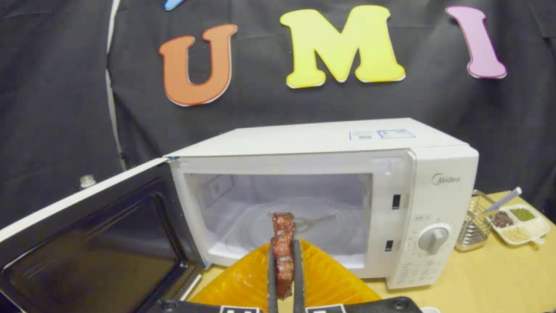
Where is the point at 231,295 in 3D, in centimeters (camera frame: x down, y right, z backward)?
(6.9, -2.0, -8.4)

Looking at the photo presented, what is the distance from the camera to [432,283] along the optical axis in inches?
9.91

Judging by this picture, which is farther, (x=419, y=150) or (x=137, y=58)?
(x=137, y=58)

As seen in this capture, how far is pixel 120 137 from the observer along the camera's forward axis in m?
0.822

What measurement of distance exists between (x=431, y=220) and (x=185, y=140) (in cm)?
75.9

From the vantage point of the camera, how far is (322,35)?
2.065 feet

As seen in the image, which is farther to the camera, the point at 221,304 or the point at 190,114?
the point at 190,114

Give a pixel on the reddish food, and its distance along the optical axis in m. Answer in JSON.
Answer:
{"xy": [283, 244], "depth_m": 0.136}

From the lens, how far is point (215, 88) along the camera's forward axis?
2.327 feet

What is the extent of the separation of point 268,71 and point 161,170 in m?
0.522

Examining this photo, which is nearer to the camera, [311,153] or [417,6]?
[311,153]

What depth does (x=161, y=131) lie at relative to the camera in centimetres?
77.8

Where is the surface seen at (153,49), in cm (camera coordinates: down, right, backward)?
(-46.2, -47.6, -71.2)

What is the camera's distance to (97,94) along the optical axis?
0.706 m

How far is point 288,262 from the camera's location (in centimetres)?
12.0

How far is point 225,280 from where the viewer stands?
0.097m

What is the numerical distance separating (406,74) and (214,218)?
67.1 cm

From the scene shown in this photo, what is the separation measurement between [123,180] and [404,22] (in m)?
0.836
